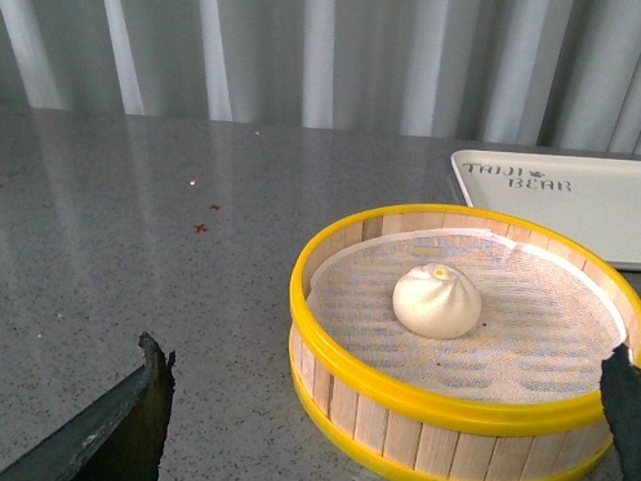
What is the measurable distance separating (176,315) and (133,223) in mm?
160

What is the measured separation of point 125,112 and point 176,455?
669 millimetres

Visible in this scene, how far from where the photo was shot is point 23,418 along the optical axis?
299 millimetres

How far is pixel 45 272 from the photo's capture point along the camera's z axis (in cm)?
43.1

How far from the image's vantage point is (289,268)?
443 millimetres

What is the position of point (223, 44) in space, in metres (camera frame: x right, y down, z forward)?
(-0.133, -0.270, 0.727)

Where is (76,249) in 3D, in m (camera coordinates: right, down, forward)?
(-0.217, 0.008, 0.462)

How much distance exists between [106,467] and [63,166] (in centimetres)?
62.9

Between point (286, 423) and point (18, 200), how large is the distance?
41.3cm

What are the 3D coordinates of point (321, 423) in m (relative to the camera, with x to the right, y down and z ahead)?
(0.001, 0.105, 0.289)

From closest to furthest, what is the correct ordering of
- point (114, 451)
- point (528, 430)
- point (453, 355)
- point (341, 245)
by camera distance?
1. point (114, 451)
2. point (528, 430)
3. point (453, 355)
4. point (341, 245)

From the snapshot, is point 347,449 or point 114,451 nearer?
point 114,451

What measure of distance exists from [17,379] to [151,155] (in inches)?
15.64

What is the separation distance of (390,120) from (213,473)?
632mm

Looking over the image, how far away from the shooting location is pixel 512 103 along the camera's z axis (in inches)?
29.06

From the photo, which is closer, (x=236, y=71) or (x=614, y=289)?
(x=614, y=289)

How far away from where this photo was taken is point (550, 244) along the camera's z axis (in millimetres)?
380

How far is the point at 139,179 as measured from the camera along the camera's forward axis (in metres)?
0.598

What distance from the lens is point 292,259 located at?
1.496ft

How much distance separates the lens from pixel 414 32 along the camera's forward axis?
0.723 m

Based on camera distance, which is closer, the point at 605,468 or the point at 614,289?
the point at 605,468

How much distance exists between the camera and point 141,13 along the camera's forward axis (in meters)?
0.741

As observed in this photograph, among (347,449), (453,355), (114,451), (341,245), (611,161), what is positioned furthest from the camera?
(611,161)
